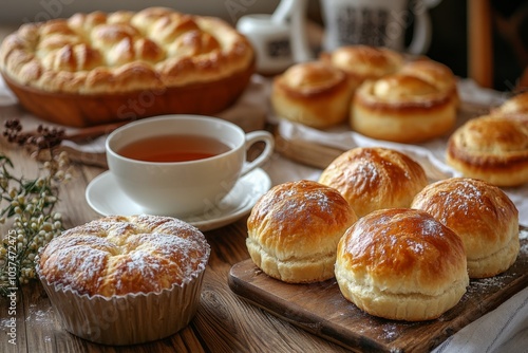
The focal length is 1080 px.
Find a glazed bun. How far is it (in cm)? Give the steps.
Pixel: (401, 265)
Edge pixels: (337, 254), (468, 277)
Span in pixels = √((468 − 337)² + (277 − 254)²) = 133 px
Real span ≈ 8.1 cm
Depth = focal length × real span ÷ span in pixels = 1080 × 8.1 ÷ 133 = 65.8 cm
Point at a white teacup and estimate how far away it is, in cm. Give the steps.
Pixel: (182, 173)
Edge pixels: (110, 167), (272, 150)
Span in pixels = √((272 − 110)² + (167 − 150)²) = 163 px
Real span ≈ 12.3 cm
Depth = focal length × real span ÷ span in pixels = 1080 × 12.3 ÷ 163 = 81.5 cm
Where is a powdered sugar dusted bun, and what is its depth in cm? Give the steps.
Pixel: (125, 278)
Edge pixels: (42, 284), (205, 267)
Span in pixels = √((205 − 42)² + (284 − 267)²) = 164 px
Real span ≈ 9.9 cm
Depth = focal length × real span ÷ span in pixels = 1080 × 9.9 ÷ 164 = 65.2 cm
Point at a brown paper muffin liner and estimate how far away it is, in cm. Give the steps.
Pixel: (127, 313)
Edge pixels: (57, 313), (196, 309)
Span in pixels = √((196 − 57)² + (313 − 309)²) = 139 px
Real span ≈ 8.4 cm
Depth = focal length × real span ÷ span in pixels = 1080 × 8.4 ÷ 139 = 65.3 cm
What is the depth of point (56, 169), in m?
0.81
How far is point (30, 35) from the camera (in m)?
1.04
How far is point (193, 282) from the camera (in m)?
0.66
